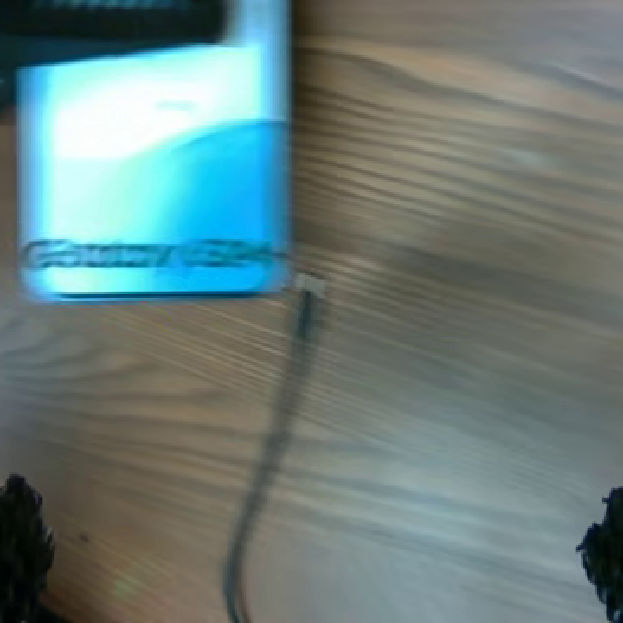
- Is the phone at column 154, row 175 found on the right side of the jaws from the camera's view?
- no
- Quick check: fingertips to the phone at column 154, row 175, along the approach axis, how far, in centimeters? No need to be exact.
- ~10 cm
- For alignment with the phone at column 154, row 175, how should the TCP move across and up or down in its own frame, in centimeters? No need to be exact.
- 6 cm to the left, then 4 cm up
